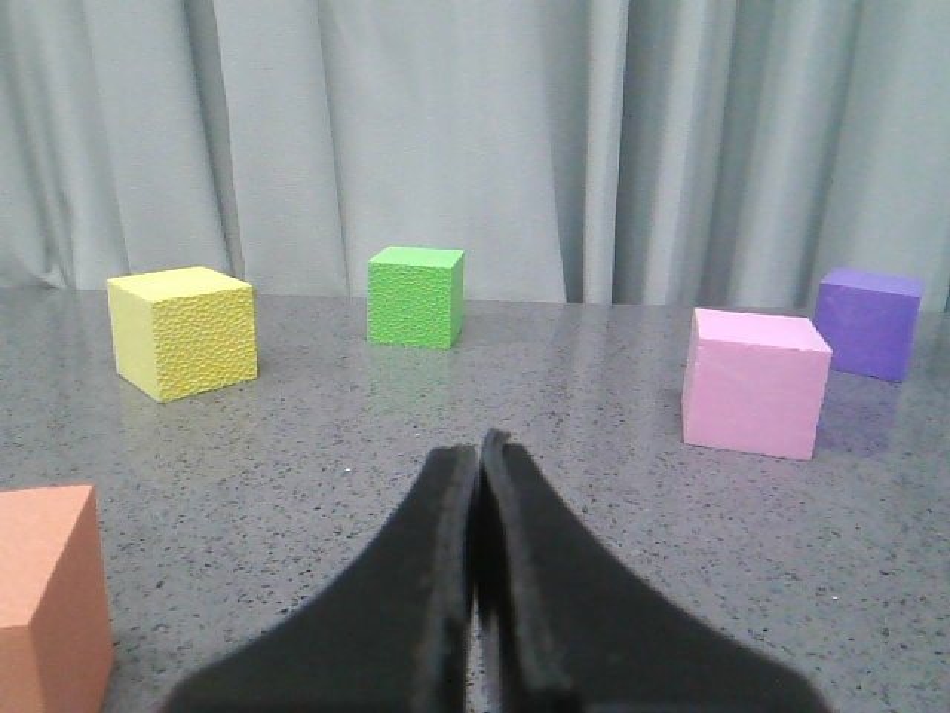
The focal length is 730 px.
In this photo, which edge of the orange cube located at x=54, y=608 faces toward the lilac cube located at x=866, y=312: right or left?
Answer: Right
With pixel rows counted downward from the top edge, which has the larger row number, the orange cube located at x=54, y=608 or the lilac cube located at x=866, y=312?
Answer: The orange cube
If the camera may only move in a straight line, which of the yellow cube located at x=183, y=323 or the orange cube located at x=54, y=608 is the shorter trip to bump?
Answer: The orange cube
With x counting up from the image's left edge, would assigning the lilac cube located at x=866, y=312's x to the yellow cube located at x=183, y=323 by mistake give an x that is too large or too small?
Answer: Too large
